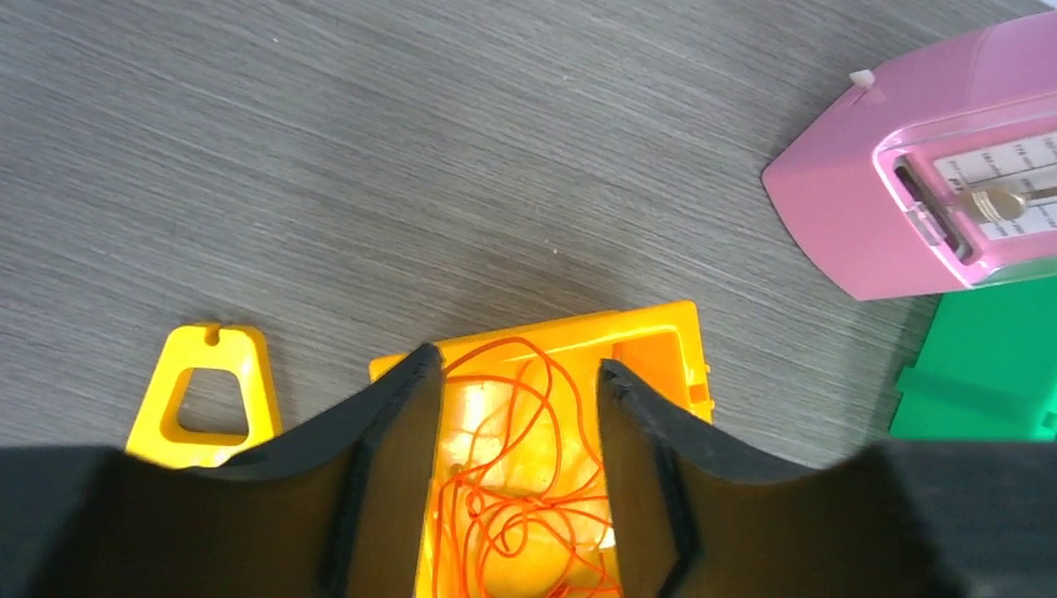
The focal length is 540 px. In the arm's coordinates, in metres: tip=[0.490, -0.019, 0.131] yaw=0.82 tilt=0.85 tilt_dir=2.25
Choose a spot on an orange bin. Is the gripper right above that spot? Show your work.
Orange bin: pixel (661, 336)
Spot straight below the gripper: (501, 348)
Gap right in the image ≈ 0.061 m
Gap up in the image ≈ 0.002 m
Image right, in the arm's axes = (cos(yaw), sin(yaw)) = (cos(0.82), sin(0.82)) = (0.682, 0.731)
Image up, in the arm's axes = (-sin(yaw), cos(yaw)) = (-0.731, 0.682)
Move = gap right × image right + gap up × image up = 0.061 × (0.682, 0.731) + 0.002 × (-0.731, 0.682) = (0.040, 0.046) m
Goal = tip + move = (0.490, -0.019) + (0.040, 0.046) = (0.530, 0.027) m
Distance to move = √(0.040² + 0.046²) = 0.061 m
Lined up (within 0.02 m)? 0.061 ≥ 0.02, so no
